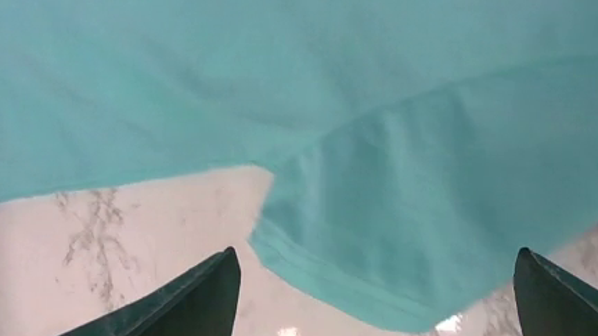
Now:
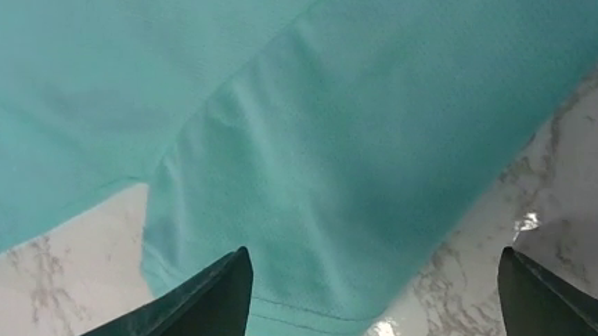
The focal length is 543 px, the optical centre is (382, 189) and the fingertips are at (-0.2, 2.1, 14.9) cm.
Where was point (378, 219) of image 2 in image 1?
[489, 242]
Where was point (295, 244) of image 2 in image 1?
[410, 246]
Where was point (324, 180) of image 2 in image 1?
[451, 205]
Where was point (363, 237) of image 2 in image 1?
[473, 251]
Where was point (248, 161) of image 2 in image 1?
[383, 174]
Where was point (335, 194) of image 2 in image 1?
[458, 217]
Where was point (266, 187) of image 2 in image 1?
[395, 198]
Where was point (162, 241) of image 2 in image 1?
[285, 221]
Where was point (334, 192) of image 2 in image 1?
[457, 216]
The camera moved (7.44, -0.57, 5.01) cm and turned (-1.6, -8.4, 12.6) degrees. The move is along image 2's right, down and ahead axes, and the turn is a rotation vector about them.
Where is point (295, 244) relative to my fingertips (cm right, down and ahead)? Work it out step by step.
Same point in image 1: (410, 246)
Lens distortion: small
Corrected for the turn = (410, 246) rotated by (1.6, 8.4, -12.6) degrees = (501, 215)
Disparity in x = 501 − 295 = 206 px
Pixels from centre = 501 − 382 = 119 px
Depth = (focal length × move right − pixels from centre × move ahead) / disparity = (543 × 7.44 − 119 × 5.01) / 206 = (4039.92 − 596.19) / 206 = 3443.73 / 206 = 16.7 cm
Right of the camera = (x − centre x) × depth / focal length = (295 − 382) × 16.7 / 543 = -2.7 cm
Down from the camera = (y − centre y) × depth / focal length = (244 − 189) × 16.7 / 543 = 1.7 cm
Offset = (right, down, depth) − fingertips = (-2.7, 1.7, 16.7) − (-0.2, 2.1, 14.9) = (-2.5, -0.4, 1.8) cm
Between the fingers? maybe
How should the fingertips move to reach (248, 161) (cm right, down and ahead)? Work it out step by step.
Same point in image 1: (383, 174)
Lens distortion: small
Corrected for the turn = (383, 174) rotated by (1.6, 8.4, -12.6) degrees = (458, 150)
Disparity in x = 458 − 248 = 210 px
Pixels from centre = 458 − 382 = 76 px
Depth = (focal length × move right − pixels from centre × move ahead) / disparity = (543 × 7.44 − 76 × 5.01) / 210 = (4039.92 − 380.76) / 210 = 3659.16 / 210 = 17.4 cm
Right of the camera = (x − centre x) × depth / focal length = (248 − 382) × 17.4 / 543 = -4.3 cm
Down from the camera = (y − centre y) × depth / focal length = (161 − 189) × 17.4 / 543 = -0.9 cm
Offset = (right, down, depth) − fingertips = (-4.3, -0.9, 17.4) − (-0.2, 2.1, 14.9) = (-4.1, -3.0, 2.5) cm
Between the fingers? no
